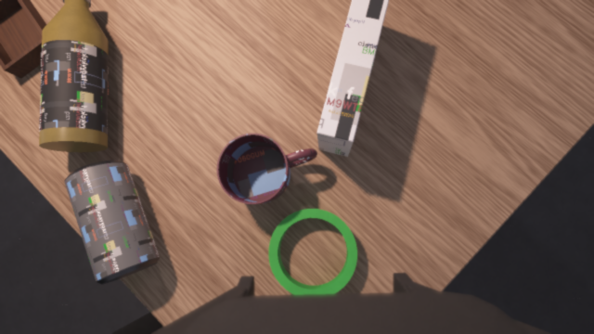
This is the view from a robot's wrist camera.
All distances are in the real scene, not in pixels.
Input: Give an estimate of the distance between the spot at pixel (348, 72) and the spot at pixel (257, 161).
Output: 15.2 cm.
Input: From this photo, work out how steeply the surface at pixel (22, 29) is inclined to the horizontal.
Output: 0 deg.
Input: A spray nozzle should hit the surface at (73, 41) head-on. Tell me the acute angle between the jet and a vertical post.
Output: 30 deg.
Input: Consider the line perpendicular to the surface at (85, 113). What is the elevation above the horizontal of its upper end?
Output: 38 deg.
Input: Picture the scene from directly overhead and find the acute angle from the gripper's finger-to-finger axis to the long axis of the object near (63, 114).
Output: 88 deg.
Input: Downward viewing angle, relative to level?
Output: 82 deg.
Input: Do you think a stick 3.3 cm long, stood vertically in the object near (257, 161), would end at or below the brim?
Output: Yes.
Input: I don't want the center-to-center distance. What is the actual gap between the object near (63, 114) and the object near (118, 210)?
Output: 2.5 cm.
